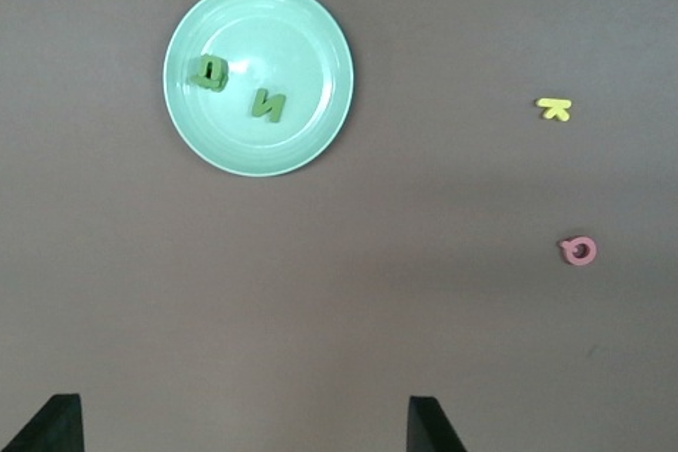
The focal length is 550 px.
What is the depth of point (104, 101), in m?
0.615
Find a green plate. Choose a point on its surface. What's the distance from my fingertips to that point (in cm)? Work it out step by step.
Where the fingertips would meet: at (244, 427), depth: about 16.4 cm
Green plate: at (295, 43), depth: about 58.5 cm
Ahead = object depth - fingertip depth = 58.5 - 16.4 = 42.1 cm
Right of the fingertips: about 2.7 cm
Down from the fingertips: about -24.8 cm
Total distance = sqrt(ahead^2 + right^2 + down^2) = sqrt(42.1^2 + 2.7^2 + (-24.8)^2) = 48.9 cm
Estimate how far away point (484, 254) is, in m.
0.621
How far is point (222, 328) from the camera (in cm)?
65.8
